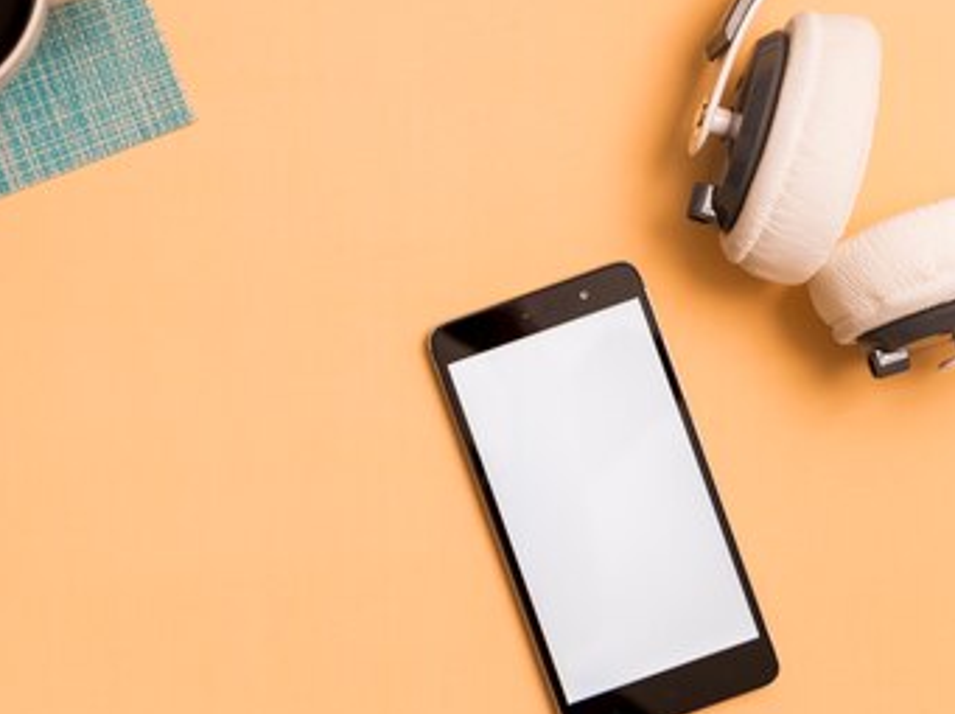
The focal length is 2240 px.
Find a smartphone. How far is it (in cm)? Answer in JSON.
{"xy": [603, 505], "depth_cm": 77.9}
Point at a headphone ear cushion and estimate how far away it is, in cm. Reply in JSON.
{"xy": [945, 253], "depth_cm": 71.4}
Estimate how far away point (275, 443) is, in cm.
77.4
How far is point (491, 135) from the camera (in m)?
0.775
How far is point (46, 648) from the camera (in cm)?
77.0
